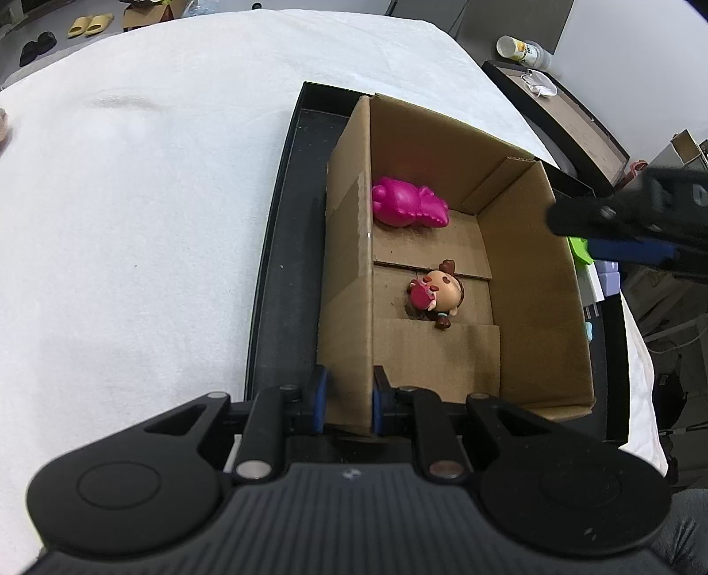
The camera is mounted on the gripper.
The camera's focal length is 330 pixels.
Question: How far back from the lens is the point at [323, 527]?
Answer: 4.4 cm

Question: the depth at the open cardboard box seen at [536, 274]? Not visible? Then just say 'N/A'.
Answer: 21.5 cm

